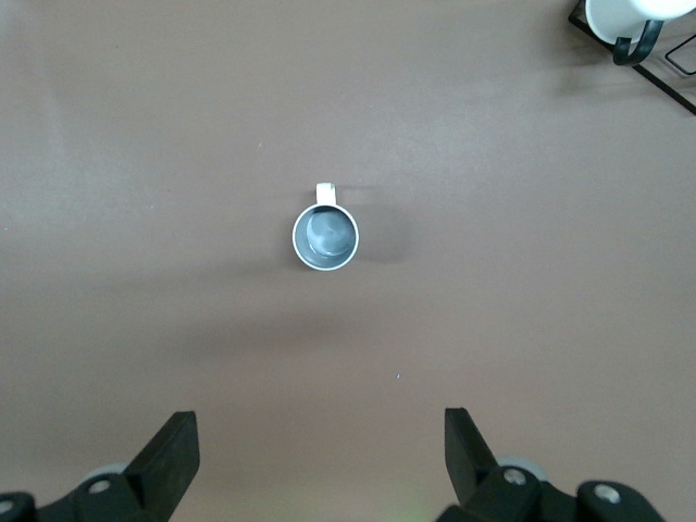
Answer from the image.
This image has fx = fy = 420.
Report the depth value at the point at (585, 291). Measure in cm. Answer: ~61.0 centimeters.
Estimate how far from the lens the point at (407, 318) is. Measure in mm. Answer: ~630 millimeters.
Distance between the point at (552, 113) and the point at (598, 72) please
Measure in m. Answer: ~0.077 meters.
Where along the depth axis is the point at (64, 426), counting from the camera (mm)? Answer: ~692 millimeters.
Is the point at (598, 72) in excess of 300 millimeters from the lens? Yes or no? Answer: Yes.
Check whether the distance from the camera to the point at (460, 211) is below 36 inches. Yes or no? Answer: Yes.
